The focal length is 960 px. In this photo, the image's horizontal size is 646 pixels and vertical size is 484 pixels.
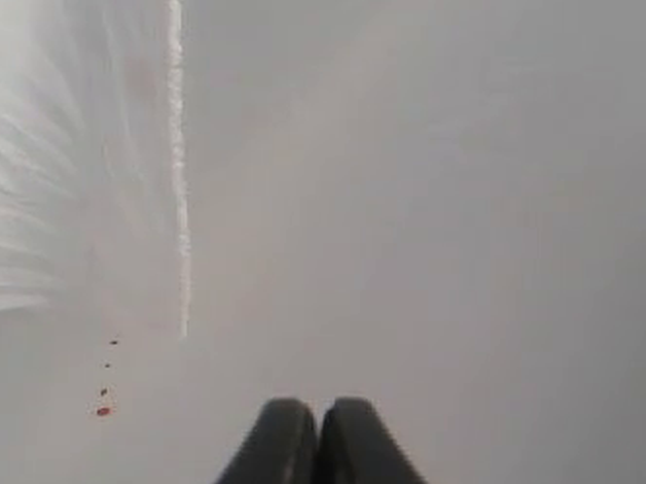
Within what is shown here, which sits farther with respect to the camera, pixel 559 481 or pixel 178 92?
pixel 559 481

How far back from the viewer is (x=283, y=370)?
63.3cm

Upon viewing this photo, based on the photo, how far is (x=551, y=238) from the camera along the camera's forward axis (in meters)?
0.58

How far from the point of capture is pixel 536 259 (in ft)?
1.93

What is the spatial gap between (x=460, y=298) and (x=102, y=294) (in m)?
0.23

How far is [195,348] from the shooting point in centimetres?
63.0

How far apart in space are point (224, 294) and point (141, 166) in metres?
0.10

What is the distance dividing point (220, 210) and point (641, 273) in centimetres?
25.7

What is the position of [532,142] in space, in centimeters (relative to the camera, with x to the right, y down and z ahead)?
(12.2, -5.8, 56.2)

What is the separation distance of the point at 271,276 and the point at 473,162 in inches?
5.68

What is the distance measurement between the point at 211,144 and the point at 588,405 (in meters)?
0.29

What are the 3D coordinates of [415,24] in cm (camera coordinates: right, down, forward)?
(5.2, -12.2, 54.0)

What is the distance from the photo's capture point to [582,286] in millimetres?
593

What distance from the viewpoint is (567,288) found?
59.5 centimetres

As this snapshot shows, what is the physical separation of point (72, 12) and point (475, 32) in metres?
0.22

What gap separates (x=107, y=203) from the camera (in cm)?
57.4

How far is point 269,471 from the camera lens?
0.10 metres

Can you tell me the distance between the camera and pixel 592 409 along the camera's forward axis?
2.059 ft

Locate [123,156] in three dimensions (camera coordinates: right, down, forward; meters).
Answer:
(-0.117, -0.050, 0.561)
